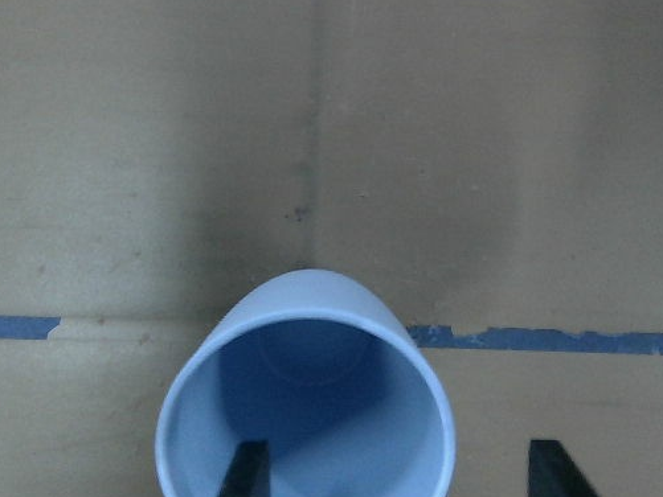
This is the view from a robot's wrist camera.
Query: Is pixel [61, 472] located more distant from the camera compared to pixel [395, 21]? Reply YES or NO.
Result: YES
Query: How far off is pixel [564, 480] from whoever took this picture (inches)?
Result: 5.1 inches
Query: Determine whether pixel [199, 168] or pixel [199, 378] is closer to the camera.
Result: pixel [199, 378]
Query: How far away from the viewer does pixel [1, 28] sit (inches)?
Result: 9.5 inches
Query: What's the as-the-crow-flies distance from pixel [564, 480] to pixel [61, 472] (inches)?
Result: 9.1 inches
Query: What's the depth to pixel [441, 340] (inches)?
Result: 10.4 inches
